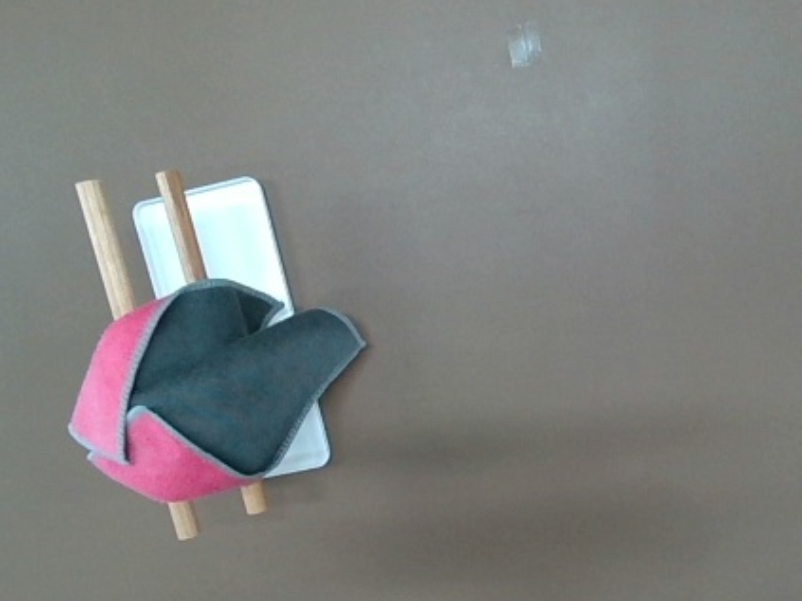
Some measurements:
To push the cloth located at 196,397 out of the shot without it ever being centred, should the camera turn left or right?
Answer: Right
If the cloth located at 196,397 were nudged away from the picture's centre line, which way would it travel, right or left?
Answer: Left
